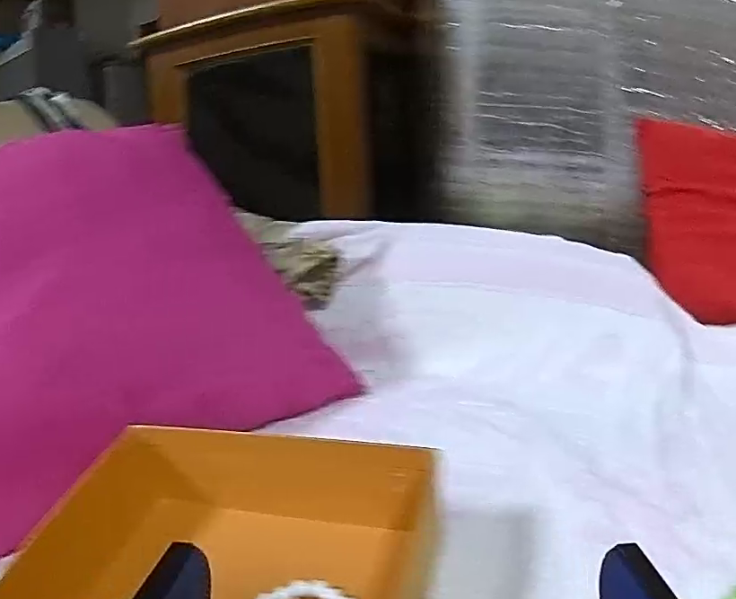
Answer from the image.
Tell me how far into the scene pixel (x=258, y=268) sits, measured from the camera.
49.8 cm
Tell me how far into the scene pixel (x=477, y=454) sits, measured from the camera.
37.1 cm
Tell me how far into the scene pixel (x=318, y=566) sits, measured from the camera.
27.4 cm
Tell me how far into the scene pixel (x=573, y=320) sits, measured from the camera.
53.6 cm
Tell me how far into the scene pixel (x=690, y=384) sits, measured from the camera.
45.0 cm
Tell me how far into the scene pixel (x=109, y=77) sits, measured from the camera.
406.9 cm
